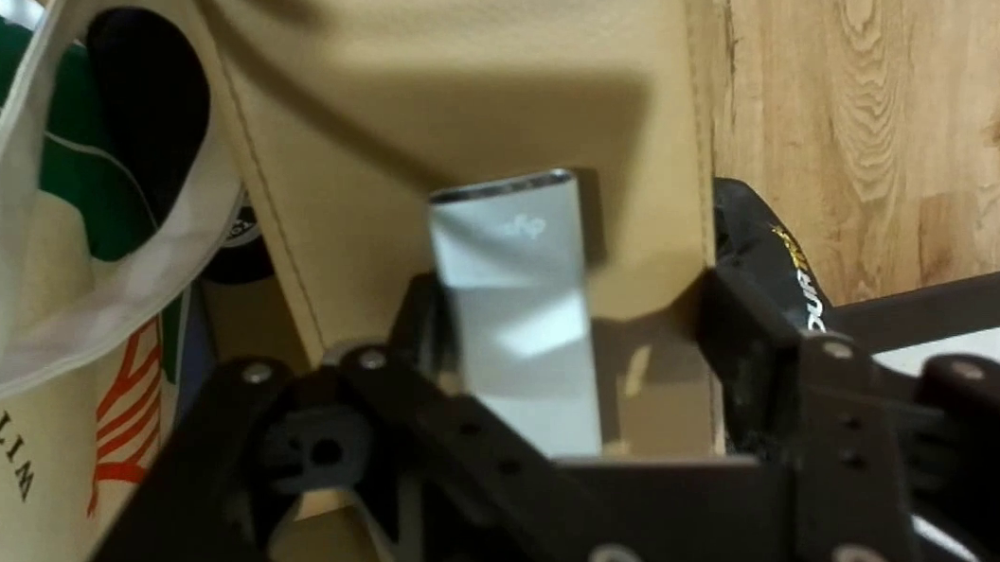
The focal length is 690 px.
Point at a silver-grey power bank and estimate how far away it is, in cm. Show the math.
Pixel: (516, 272)
Opposite edges: (453, 323), (587, 311)
Apparent span = sqrt((587 - 453)^2 + (323 - 311)^2) = 135 px
Real span: about 3.0 cm
Distance from the camera = focal length * real span / apparent span = 690 * 3.0 / 135 = 15.3 cm
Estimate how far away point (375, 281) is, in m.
0.155
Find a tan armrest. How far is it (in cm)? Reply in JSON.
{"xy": [444, 5], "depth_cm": 13.2}
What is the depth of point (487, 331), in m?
0.154
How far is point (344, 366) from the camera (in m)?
0.123
